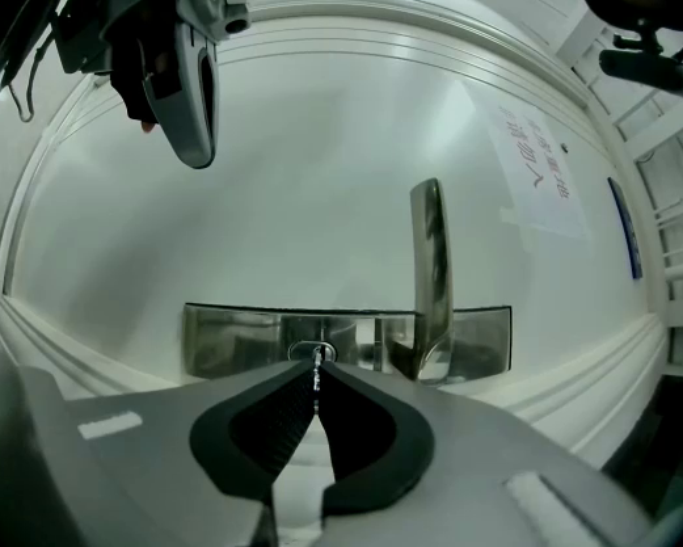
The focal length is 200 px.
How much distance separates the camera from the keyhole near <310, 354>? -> around 15.6 cm
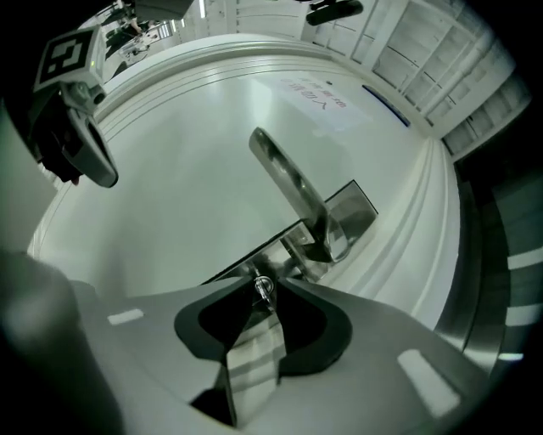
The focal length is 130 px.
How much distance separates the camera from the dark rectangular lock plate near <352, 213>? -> around 16.7 cm
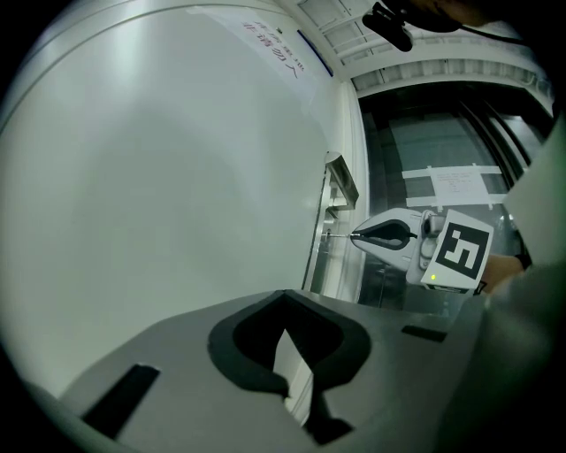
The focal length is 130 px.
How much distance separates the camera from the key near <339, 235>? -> around 27.2 cm
